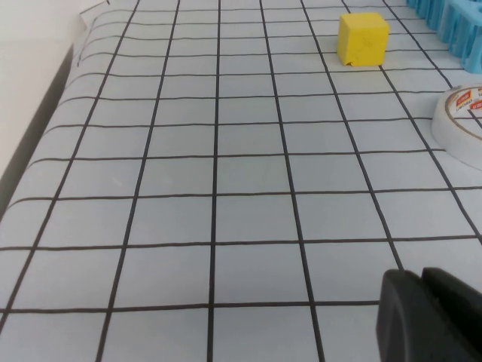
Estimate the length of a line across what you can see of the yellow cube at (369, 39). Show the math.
Actual size: about 4.6 cm
Edges: (337, 39), (387, 39)
Size in pixels = 387 - 337 = 50 px
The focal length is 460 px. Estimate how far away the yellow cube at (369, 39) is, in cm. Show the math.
Distance = focal length * actual size / size in pixels = 460 * 4.6 / 50 = 42.3 cm
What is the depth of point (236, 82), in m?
0.408
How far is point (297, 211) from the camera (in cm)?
27.6
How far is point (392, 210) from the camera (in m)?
0.276
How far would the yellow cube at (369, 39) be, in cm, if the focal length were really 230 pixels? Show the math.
Distance = focal length * actual size / size in pixels = 230 * 4.6 / 50 = 21.2 cm
